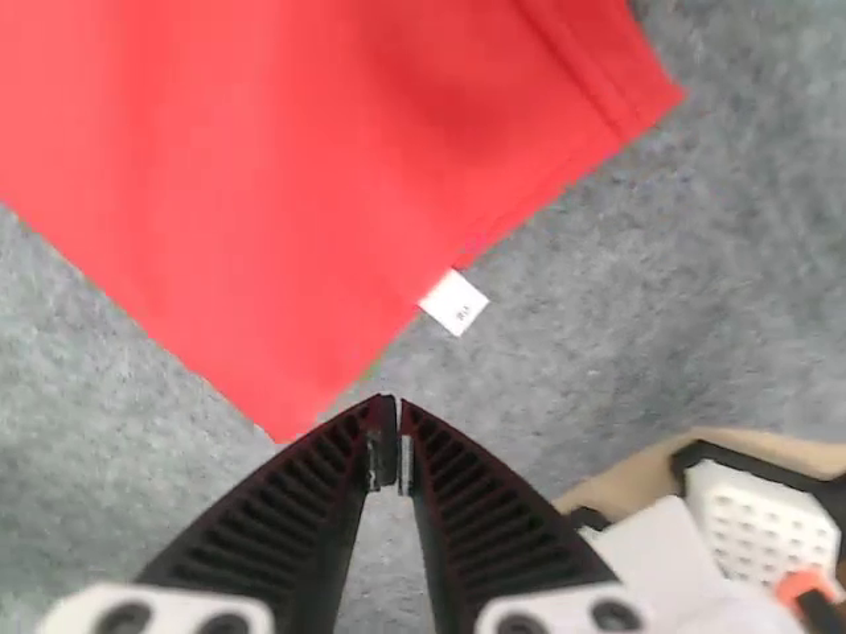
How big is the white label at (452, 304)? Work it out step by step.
Real span ≈ 1.7 cm
Endpoints: (438, 321), (470, 284)
Span in the image = √((470 - 438)² + (321 - 284)²) = 49 px
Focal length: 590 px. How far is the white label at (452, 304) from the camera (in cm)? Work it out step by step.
Depth = focal length · real span / span in the image = 590 · 1.7 / 49 = 20.5 cm
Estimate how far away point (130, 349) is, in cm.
22.2
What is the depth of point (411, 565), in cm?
26.5
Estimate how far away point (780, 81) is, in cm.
17.5
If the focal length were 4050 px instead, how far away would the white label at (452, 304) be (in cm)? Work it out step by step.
Depth = focal length · real span / span in the image = 4050 · 1.7 / 49 = 140.5 cm
